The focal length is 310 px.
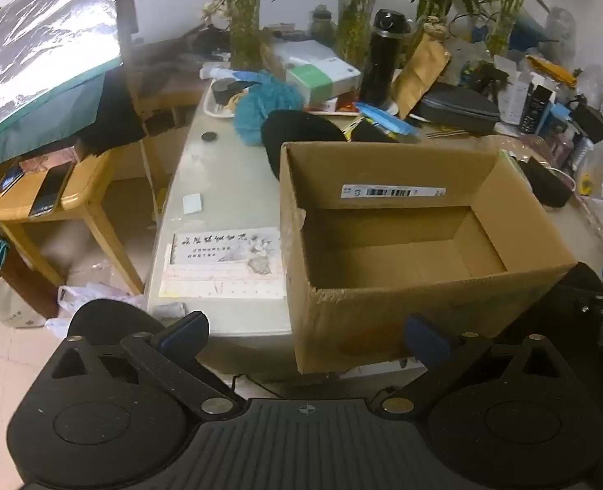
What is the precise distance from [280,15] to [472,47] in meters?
0.716

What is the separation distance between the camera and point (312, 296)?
17.5cm

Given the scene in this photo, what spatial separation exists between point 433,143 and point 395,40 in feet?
0.764

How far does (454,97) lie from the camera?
0.567 m

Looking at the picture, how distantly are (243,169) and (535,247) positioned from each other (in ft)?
1.439

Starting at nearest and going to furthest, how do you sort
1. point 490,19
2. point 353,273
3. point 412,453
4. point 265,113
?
1. point 412,453
2. point 353,273
3. point 265,113
4. point 490,19

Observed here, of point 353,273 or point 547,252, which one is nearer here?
point 547,252

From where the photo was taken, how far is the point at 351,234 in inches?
14.83

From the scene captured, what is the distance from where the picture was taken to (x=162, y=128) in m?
0.936

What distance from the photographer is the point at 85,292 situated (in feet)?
2.483

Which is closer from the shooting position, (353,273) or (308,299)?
(308,299)

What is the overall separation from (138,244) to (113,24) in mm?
696

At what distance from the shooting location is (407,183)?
315mm

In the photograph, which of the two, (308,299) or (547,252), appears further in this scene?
(547,252)

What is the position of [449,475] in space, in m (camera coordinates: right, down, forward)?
(0.026, 0.040, 0.037)

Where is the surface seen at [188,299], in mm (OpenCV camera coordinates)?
(-139, 67, 356)

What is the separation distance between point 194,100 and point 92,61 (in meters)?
0.431

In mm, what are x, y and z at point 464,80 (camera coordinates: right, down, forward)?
(451, -459, 671)

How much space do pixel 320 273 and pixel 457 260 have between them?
0.199 metres

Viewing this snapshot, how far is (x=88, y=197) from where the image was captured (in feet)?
1.621

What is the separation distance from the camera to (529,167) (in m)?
0.498

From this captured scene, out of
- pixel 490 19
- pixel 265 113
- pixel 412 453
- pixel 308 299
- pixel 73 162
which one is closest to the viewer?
pixel 412 453

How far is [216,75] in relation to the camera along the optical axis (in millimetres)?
646
